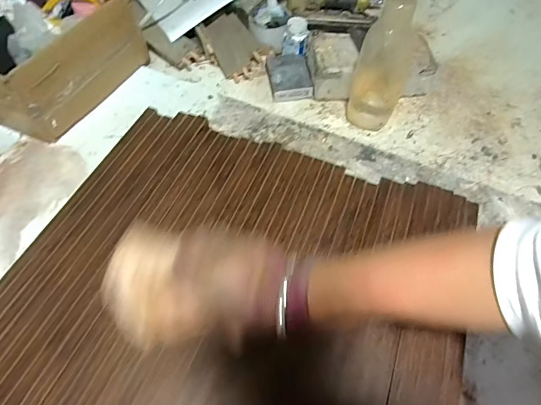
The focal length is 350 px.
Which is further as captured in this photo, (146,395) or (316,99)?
(316,99)

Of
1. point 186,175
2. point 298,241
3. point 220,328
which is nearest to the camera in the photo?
point 220,328

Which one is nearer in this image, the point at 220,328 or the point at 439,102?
the point at 220,328

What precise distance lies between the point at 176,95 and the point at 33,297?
387 millimetres

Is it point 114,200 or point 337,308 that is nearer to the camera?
point 337,308

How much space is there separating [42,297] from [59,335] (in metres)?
0.05

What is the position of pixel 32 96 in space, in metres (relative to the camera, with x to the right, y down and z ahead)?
(-0.322, -0.143, 0.477)

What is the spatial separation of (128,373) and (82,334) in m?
0.06

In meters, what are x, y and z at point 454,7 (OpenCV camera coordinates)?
(0.430, -0.455, 0.822)

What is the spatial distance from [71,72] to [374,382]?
1.850 ft

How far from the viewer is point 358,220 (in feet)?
1.40

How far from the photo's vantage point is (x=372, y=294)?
0.28 m

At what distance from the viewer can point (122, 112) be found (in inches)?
23.10

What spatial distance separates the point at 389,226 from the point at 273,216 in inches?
5.51

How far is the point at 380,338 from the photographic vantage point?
0.35 metres

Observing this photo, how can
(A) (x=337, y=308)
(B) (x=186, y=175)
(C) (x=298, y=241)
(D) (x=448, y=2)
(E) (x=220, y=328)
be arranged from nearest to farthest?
(A) (x=337, y=308)
(E) (x=220, y=328)
(C) (x=298, y=241)
(B) (x=186, y=175)
(D) (x=448, y=2)

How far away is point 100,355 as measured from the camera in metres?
0.34

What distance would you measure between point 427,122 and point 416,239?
0.28 metres

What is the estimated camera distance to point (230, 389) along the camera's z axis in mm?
320

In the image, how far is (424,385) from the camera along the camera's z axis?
328 millimetres

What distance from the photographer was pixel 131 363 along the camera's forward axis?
33.6cm

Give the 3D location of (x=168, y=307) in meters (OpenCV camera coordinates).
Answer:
(-0.099, 0.103, 0.344)

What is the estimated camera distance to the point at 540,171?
551 mm
